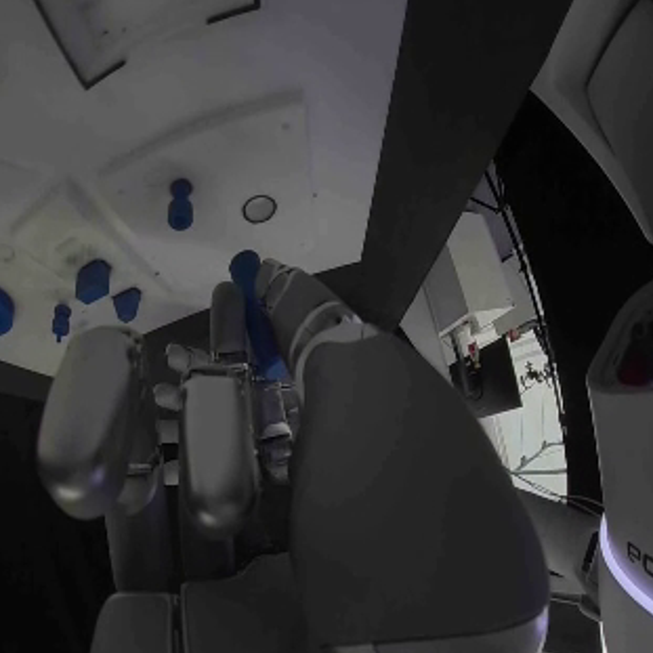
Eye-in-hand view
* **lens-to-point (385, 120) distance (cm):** 15
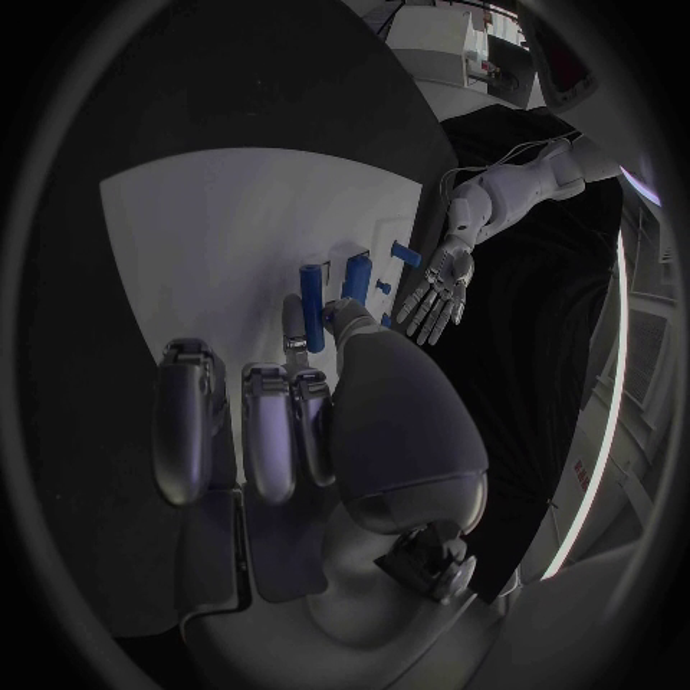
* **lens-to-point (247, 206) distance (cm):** 11
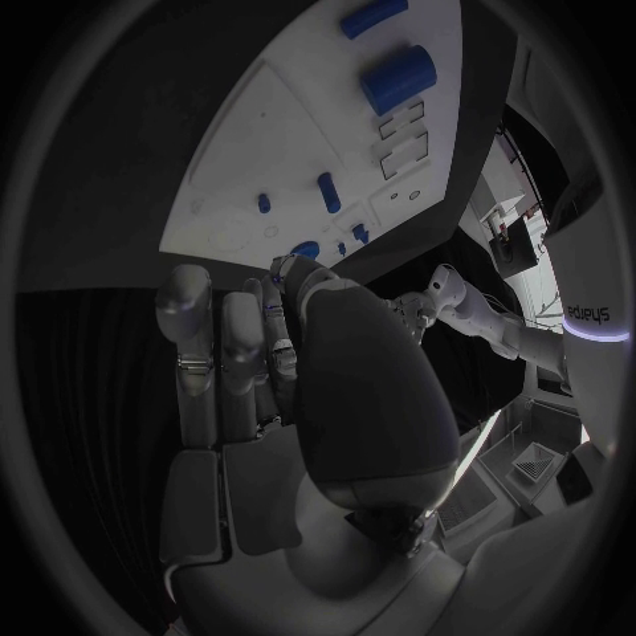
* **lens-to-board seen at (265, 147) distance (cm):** 13
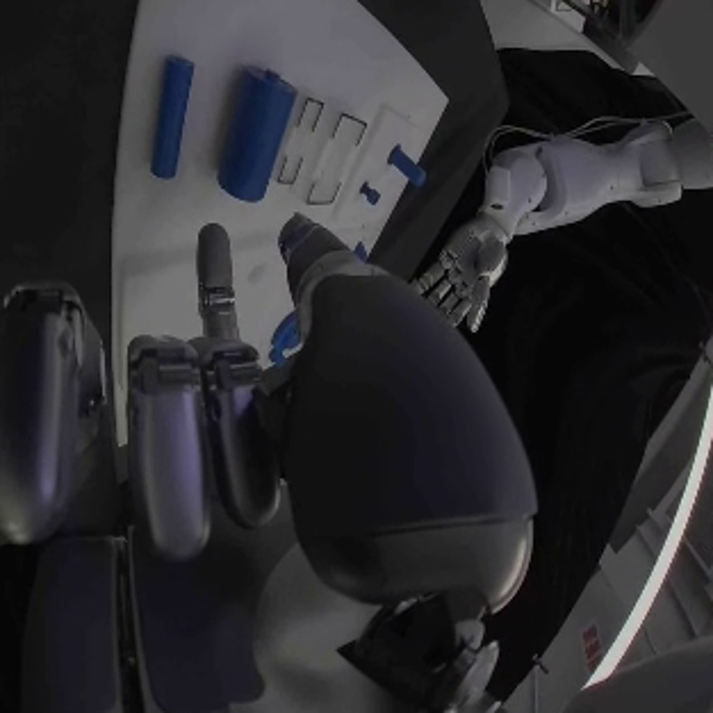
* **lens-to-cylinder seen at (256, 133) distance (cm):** 14
